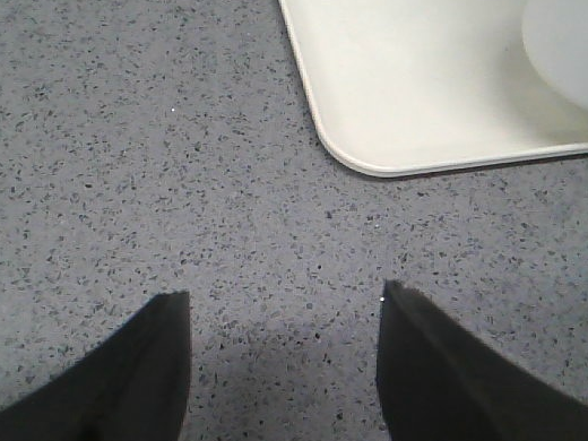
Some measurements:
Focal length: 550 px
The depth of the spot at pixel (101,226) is 25.2 centimetres.
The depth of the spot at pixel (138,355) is 8.9 centimetres.
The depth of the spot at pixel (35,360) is 22.1 centimetres.
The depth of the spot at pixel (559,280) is 26.6 centimetres.
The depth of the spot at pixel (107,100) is 28.6 centimetres.
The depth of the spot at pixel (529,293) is 26.1 centimetres.
